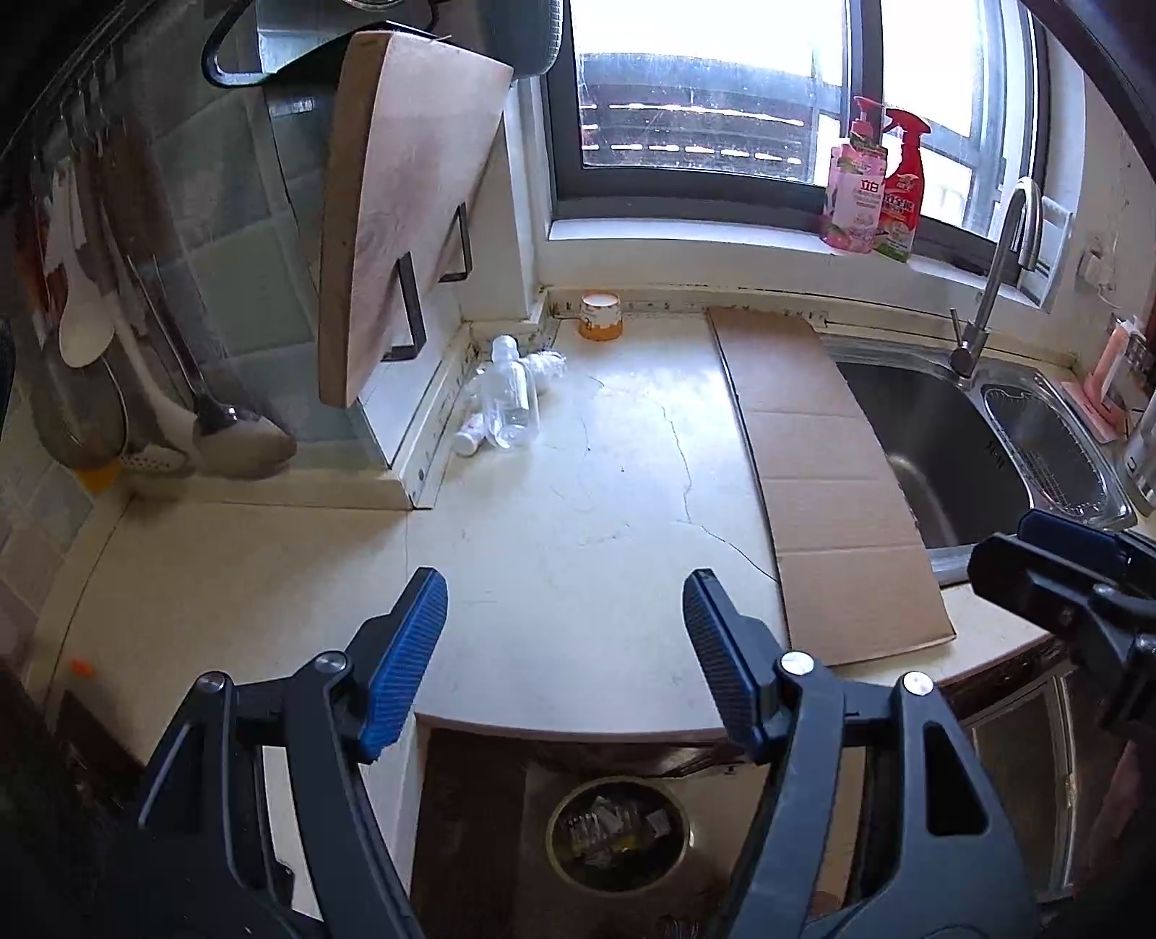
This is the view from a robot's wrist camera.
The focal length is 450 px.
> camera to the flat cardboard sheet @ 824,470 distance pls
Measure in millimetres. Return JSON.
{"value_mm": 387}
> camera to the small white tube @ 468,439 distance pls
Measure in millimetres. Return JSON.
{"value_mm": 424}
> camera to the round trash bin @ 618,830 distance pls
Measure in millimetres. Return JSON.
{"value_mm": 668}
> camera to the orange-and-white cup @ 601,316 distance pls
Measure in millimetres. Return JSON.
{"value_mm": 554}
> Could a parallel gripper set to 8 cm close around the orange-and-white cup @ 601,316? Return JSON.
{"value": true}
